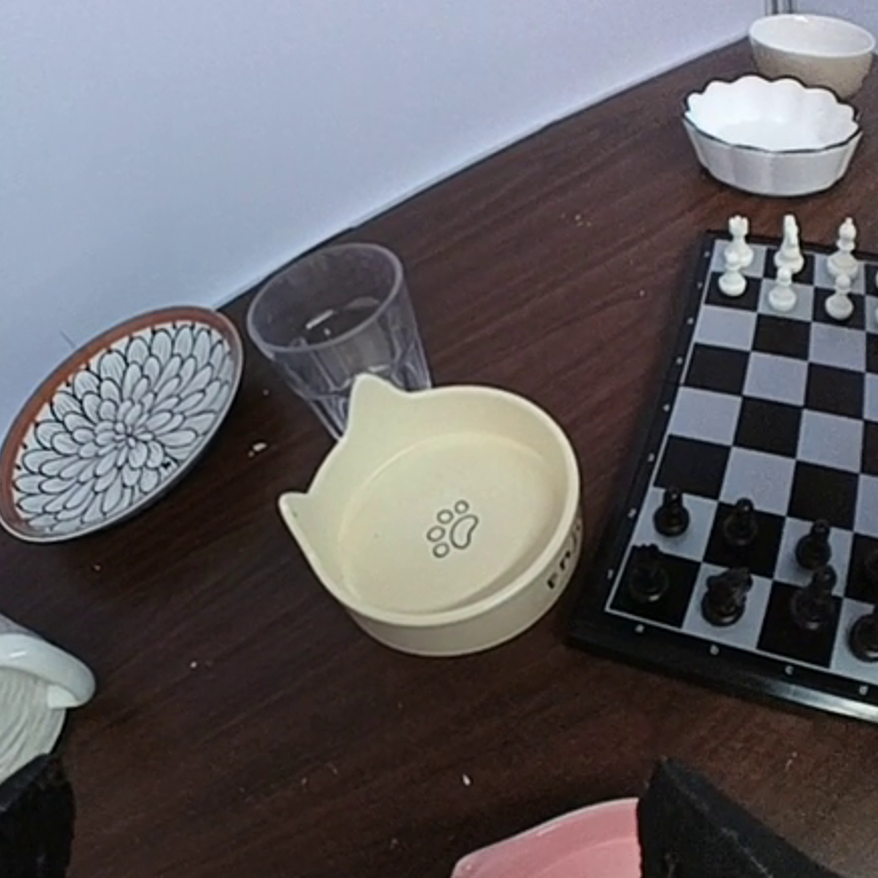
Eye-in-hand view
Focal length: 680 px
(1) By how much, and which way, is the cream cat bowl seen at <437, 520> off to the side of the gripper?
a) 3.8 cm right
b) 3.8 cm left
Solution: a)
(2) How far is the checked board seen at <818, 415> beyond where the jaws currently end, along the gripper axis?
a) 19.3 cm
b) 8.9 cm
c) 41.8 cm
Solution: a)
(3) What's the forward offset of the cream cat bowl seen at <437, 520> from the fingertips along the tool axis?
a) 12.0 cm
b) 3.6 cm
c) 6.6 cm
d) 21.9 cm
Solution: d)
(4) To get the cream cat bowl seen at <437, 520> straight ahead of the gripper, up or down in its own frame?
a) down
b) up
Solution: a)
